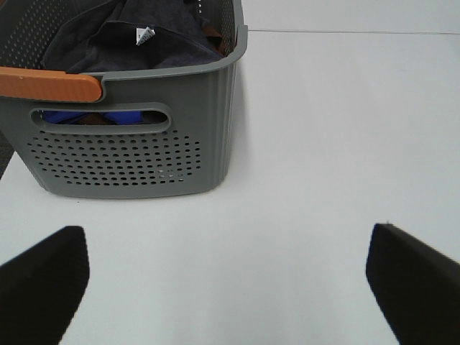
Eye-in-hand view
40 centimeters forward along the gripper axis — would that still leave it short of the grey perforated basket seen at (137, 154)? no
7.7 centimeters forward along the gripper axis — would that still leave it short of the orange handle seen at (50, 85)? yes
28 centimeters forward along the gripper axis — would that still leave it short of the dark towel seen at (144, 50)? yes
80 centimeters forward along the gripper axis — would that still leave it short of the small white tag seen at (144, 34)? no
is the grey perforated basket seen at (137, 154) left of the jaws yes
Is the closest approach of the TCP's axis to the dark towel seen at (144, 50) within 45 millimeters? no
